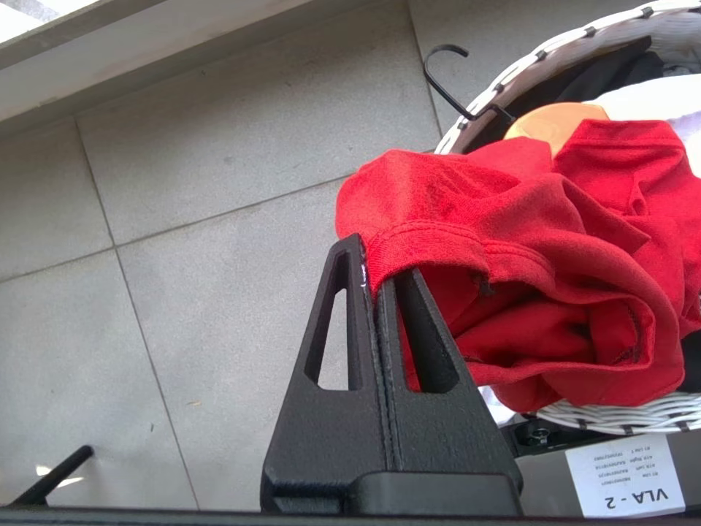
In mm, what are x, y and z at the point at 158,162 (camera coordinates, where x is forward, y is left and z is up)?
(817, 340, 177)

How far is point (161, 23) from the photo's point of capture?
1.958 feet

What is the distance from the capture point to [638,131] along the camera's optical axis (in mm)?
388

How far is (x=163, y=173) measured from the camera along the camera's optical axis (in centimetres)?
81.9

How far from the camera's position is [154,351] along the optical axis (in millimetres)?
870

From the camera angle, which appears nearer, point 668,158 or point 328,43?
point 668,158

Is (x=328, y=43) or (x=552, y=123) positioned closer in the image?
(x=552, y=123)

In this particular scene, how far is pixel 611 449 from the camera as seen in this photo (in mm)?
525

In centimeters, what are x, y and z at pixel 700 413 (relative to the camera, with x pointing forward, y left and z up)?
(42.9, -30.8, -13.3)

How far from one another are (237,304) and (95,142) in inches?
15.27

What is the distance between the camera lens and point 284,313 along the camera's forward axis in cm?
82.7

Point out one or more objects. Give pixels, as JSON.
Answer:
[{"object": "thin black hook", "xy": [443, 93]}]

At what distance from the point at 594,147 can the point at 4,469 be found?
48.01 inches

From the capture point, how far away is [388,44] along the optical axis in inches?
29.52

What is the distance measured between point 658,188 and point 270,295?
59.5 cm

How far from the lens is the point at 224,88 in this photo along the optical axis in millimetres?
785

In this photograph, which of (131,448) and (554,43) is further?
(131,448)

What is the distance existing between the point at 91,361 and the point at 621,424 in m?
0.879
